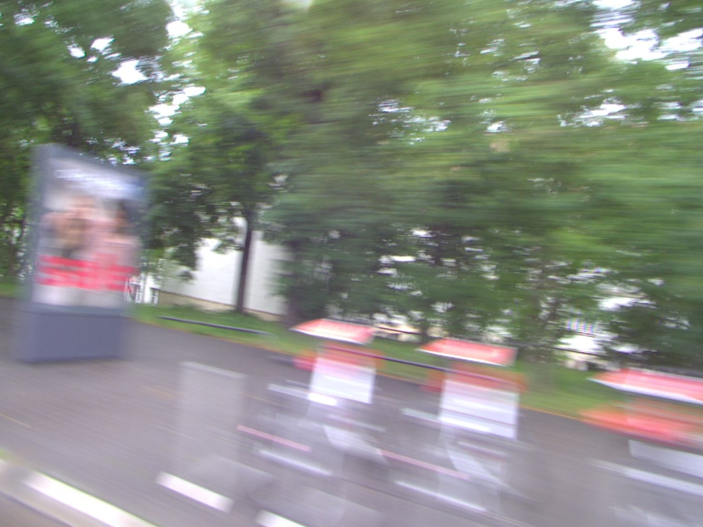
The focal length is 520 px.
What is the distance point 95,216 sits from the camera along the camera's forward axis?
6.52 meters

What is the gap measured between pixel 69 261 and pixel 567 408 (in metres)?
6.84

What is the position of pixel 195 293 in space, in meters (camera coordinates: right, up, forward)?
(-9.15, -1.67, 29.91)

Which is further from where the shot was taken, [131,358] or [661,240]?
[661,240]

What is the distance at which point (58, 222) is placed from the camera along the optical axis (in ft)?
19.9

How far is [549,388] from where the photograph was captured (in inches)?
332

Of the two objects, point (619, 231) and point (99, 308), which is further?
point (619, 231)

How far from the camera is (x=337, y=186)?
7.00 m

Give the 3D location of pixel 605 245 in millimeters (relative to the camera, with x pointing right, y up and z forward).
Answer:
(4462, 289, 9516)

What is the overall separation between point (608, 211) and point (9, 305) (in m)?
13.0

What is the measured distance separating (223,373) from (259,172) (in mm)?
7391

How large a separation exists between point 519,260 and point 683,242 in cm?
1002

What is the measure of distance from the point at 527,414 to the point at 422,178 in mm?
3362

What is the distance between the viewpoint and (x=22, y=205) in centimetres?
1895

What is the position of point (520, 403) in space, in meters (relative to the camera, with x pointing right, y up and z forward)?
(2.41, -1.93, 7.48)

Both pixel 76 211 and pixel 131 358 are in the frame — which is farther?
pixel 131 358

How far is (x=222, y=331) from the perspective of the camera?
34.9ft

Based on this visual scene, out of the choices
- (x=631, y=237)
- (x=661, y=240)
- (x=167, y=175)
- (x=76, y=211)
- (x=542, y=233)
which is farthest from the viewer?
(x=167, y=175)

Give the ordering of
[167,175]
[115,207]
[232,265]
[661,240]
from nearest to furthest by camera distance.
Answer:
[115,207]
[661,240]
[167,175]
[232,265]

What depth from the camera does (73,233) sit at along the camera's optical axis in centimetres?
627

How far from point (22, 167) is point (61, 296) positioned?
14.4 metres

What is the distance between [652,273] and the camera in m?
10.0

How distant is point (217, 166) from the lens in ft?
54.1
